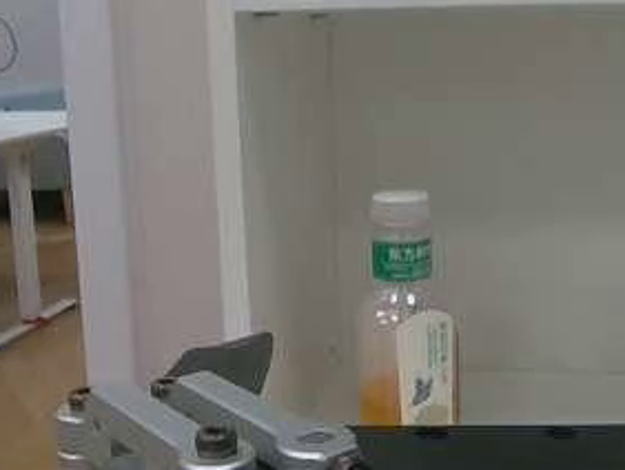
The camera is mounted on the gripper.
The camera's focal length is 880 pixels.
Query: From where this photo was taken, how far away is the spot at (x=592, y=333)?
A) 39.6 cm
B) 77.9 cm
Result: B)
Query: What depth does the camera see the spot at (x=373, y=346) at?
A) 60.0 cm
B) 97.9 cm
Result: A)
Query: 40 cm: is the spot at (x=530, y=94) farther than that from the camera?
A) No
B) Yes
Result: B)
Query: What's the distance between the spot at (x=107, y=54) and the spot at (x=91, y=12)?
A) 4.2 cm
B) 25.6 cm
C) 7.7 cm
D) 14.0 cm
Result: A)
